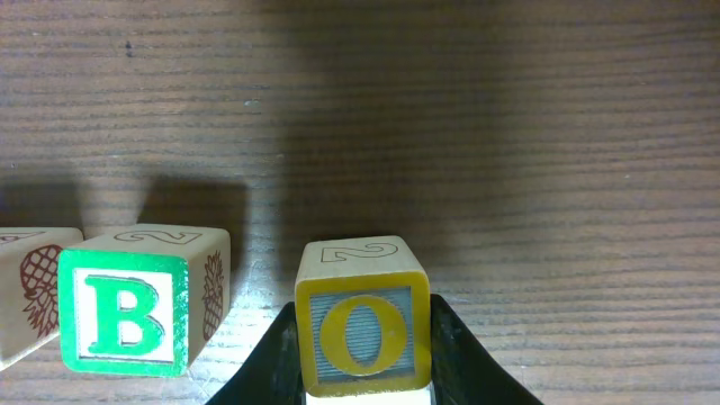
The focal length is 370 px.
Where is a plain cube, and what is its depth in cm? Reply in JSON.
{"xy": [30, 245], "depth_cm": 9.5}
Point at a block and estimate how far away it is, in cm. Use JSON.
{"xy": [361, 282], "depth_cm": 8.0}
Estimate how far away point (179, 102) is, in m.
0.108
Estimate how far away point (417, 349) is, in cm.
8.0
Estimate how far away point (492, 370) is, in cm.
6.3
